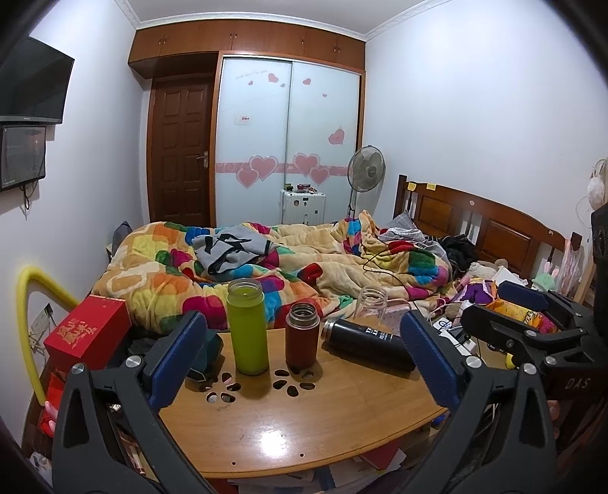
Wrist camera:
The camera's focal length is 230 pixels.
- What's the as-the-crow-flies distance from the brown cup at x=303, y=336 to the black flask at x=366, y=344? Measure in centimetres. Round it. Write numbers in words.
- Fourteen centimetres.
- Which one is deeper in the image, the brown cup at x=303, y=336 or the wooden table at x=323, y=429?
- The brown cup.
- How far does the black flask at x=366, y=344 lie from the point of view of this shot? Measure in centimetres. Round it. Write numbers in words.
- Forty-two centimetres.
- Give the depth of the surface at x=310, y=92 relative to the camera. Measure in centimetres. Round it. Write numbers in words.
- Two hundred two centimetres.
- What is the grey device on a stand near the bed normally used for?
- Blowing air to cool people
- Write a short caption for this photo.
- Robot grippers reach over a wooden table with bottles in a cluttered bedroom.
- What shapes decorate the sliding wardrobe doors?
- Pink hearts
